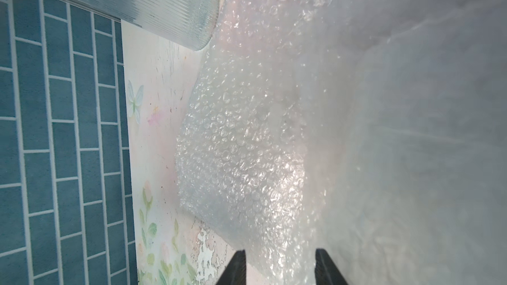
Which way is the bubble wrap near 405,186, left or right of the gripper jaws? right
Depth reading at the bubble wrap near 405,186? 13.2 cm
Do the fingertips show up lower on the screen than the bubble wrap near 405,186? yes
